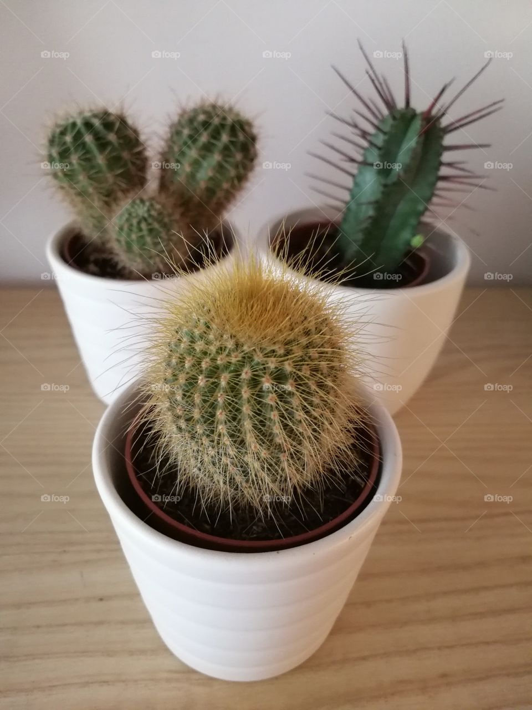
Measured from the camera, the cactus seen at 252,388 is 16.6 centimeters away.
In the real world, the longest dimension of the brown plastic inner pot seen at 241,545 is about 5.7 centimeters.
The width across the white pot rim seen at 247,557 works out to 6.9 centimeters.
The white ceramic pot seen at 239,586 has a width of 7.6 centimeters.
